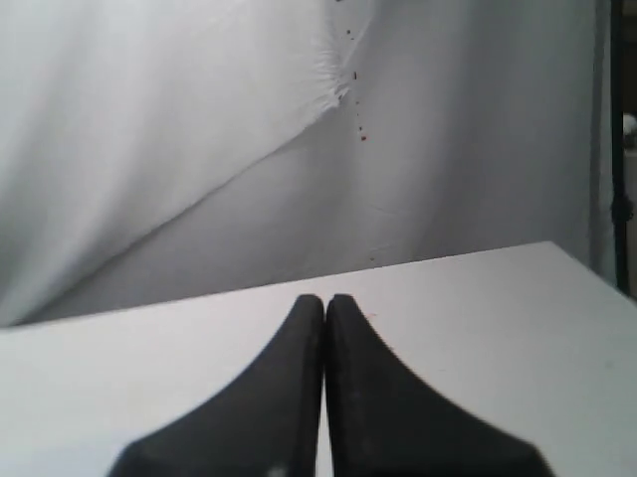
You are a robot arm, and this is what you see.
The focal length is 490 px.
pixel column 98, row 72 range from camera (centimetres): 83.7
larger camera distance pixel column 442, row 159 or pixel column 452, row 273: pixel column 442, row 159
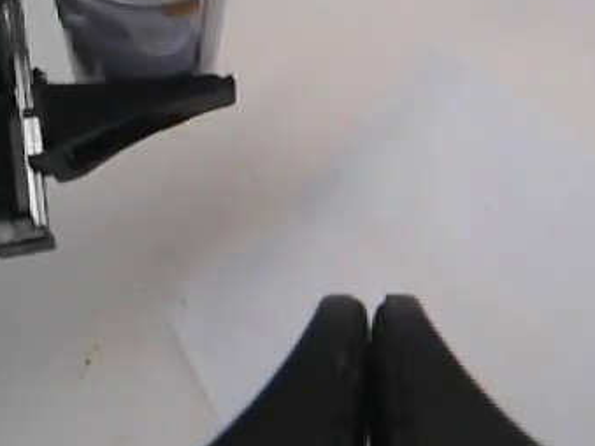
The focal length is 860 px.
pixel column 478, row 93 range from camera (centimetres): 47.3
larger camera distance pixel column 51, row 329 or pixel column 497, row 190: pixel column 51, row 329
